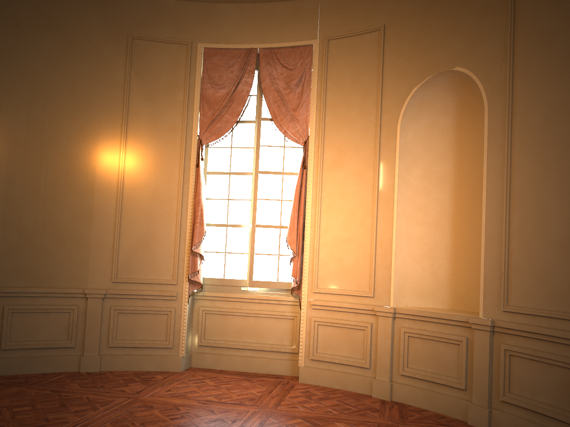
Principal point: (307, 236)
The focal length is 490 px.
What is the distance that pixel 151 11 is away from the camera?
5680mm

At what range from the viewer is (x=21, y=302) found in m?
5.11

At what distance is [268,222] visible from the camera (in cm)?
566

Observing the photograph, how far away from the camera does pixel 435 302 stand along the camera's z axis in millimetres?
4967

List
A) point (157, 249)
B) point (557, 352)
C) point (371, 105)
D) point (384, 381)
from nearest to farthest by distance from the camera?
point (557, 352), point (384, 381), point (371, 105), point (157, 249)

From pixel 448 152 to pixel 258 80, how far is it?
90.9 inches

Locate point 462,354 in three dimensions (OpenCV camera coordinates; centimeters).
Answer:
(133, 102, 425)

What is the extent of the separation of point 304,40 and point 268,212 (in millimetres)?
1967

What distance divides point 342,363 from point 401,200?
1.78 m

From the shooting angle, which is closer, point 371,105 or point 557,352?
point 557,352

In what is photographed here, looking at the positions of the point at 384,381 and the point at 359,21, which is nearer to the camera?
the point at 384,381

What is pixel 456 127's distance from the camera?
16.4 ft

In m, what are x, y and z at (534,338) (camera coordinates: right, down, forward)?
(1.71, 0.77, 3.74)

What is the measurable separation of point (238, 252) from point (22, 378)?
2524mm

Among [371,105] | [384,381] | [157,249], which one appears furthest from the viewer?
[157,249]

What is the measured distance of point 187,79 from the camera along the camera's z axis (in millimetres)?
5684

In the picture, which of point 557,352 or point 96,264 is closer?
point 557,352

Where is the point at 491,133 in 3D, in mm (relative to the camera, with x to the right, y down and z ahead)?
(1564, -875, 4208)

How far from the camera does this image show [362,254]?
5.07m

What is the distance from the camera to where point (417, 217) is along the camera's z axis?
502cm

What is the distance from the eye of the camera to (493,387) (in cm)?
402

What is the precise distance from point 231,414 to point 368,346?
5.08ft

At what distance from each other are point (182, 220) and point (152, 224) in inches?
13.2
